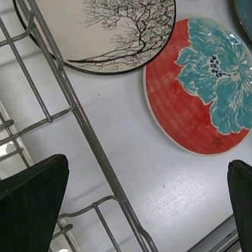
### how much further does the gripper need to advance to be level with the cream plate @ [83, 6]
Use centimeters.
30.5 cm in the pointing direction.

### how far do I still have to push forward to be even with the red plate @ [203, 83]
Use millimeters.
Estimated 278 mm.

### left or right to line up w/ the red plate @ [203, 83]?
Right for the red plate @ [203, 83].

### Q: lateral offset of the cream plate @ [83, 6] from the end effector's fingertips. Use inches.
I'd say 3.9 in left.

